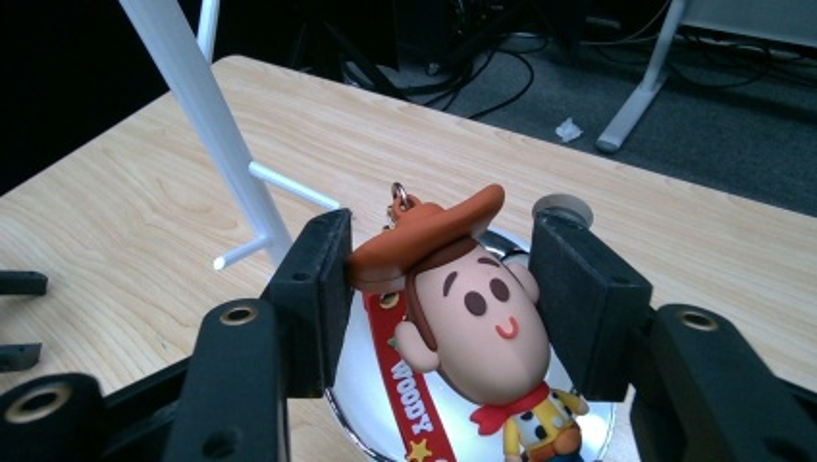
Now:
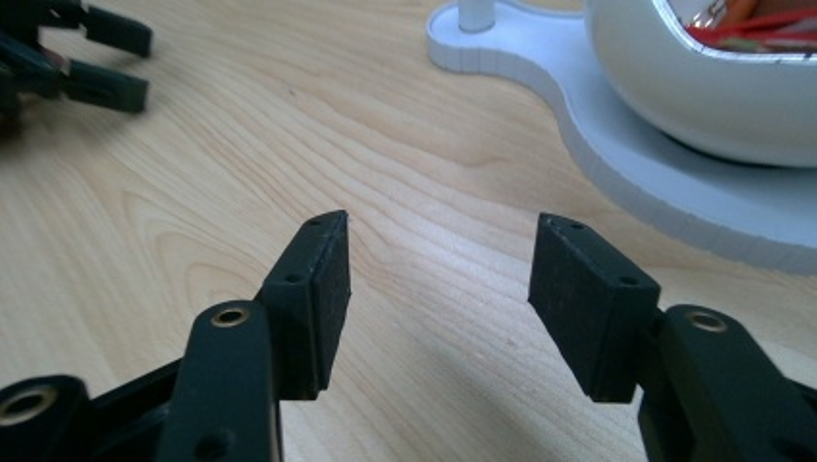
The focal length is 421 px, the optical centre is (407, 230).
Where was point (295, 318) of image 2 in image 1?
on the gripper
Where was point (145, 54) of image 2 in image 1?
[42, 293]
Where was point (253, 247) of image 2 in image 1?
out of view
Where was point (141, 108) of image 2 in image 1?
[34, 363]
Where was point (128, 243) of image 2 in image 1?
out of view
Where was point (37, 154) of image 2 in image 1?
out of view
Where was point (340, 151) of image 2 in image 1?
hidden
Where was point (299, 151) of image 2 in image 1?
hidden
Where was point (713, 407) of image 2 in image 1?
on the gripper
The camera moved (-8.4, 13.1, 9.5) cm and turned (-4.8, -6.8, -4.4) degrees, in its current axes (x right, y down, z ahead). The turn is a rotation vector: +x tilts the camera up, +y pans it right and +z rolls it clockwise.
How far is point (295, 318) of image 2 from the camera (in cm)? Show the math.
In image 1: it moves with the camera, so can't triangulate
Estimated depth ≈ 7.4 cm
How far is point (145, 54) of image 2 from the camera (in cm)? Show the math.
In image 1: (42, 293)
Lens distortion: small
With the camera's turn undone = (42, 293) rotated by (4.8, 6.8, 4.4) degrees = (121, 230)
Shift in y = 230 - 54 = 176 px
Pixels from centre = 230 - 230 = 0 px
Depth = (focal length * move down - pixels from centre * move ahead) / shift = (421 * 13.1 - 0 * 9.5) / 176 = (5515.1 - 0) / 176 = 5515.1 / 176 = 31.3 cm
